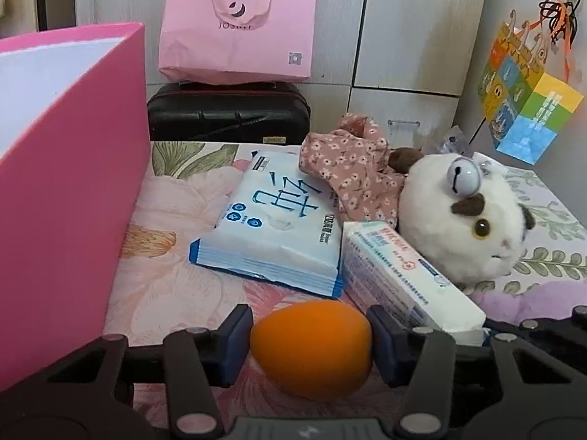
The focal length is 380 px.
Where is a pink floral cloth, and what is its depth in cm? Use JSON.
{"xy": [348, 164], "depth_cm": 21.8}
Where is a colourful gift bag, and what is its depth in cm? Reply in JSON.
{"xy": [527, 108], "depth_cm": 60.5}
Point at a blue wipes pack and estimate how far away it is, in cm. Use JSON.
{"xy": [276, 226], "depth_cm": 21.3}
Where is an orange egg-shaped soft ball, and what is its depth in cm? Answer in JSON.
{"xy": [312, 369], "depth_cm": 12.3}
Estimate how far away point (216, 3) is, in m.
0.676
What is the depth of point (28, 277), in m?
0.095
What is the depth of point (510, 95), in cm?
66.0
